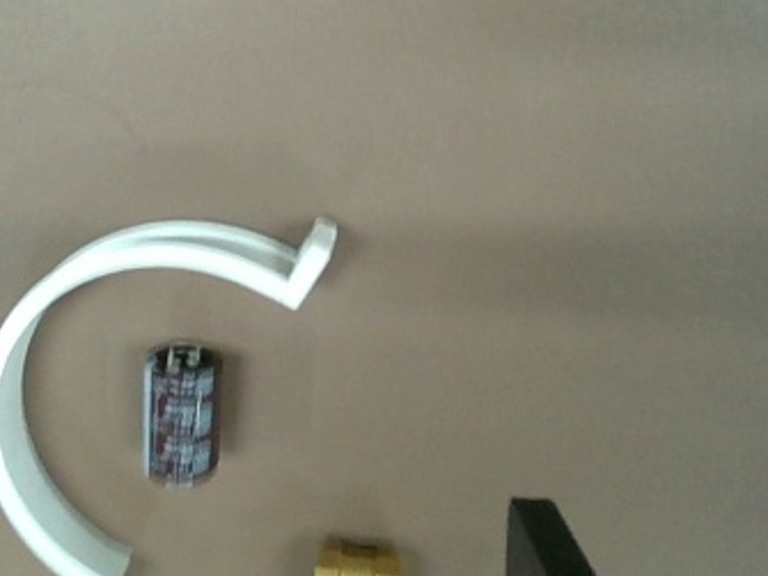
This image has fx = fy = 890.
[request] The dark cylindrical capacitor @ 184,427, length end to end?
[reply] 0.05 meters.
[request] Before I do anything, I need to know how wide the dark cylindrical capacitor @ 184,427 is.
[reply] 0.03 meters.
[request] What distance separates the white curved clip @ 251,258 from the dark cylindrical capacitor @ 184,427?
[reply] 0.07 meters.
